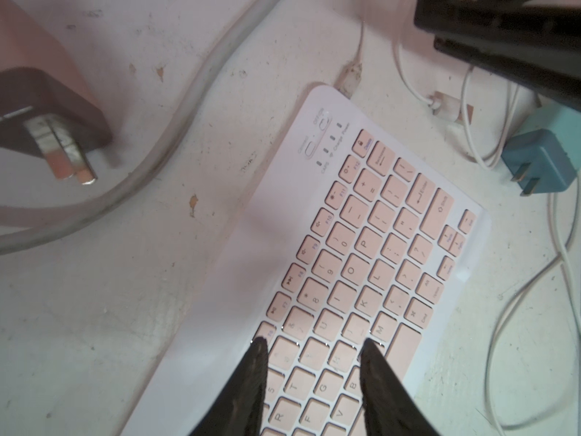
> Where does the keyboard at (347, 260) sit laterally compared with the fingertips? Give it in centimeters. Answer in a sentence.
To line the gripper up with the keyboard at (347, 260), it needs to move 2.2 centimeters to the right.
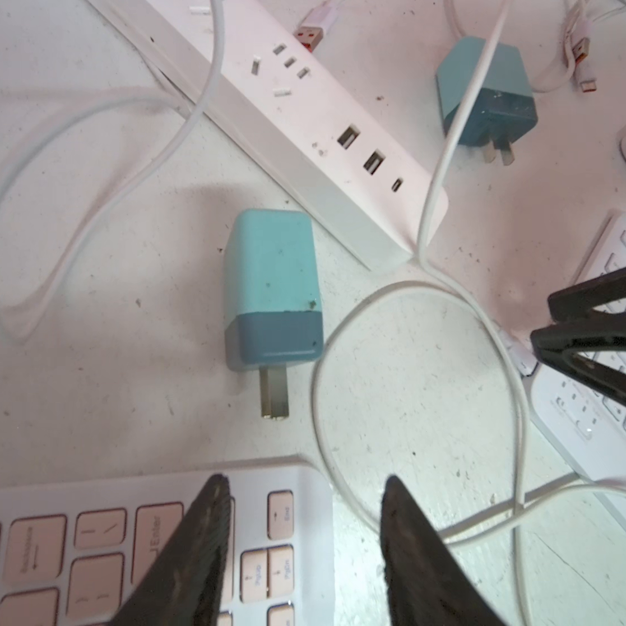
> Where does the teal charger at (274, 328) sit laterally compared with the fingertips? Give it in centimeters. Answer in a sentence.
To line the gripper up with the teal charger at (274, 328), it needs to move 0.8 centimeters to the left.
